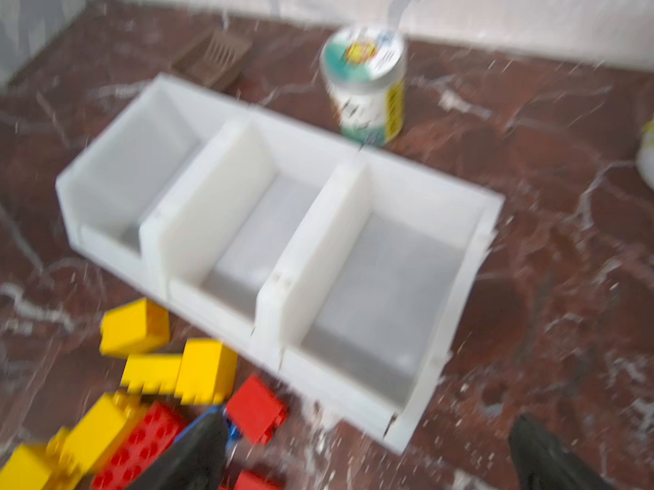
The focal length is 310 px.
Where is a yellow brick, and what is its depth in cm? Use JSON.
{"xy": [151, 371], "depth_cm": 25.8}
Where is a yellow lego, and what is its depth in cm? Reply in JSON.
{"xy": [133, 324], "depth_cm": 27.5}
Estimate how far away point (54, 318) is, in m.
0.319
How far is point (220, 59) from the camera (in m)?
0.455
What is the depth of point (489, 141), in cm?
35.5
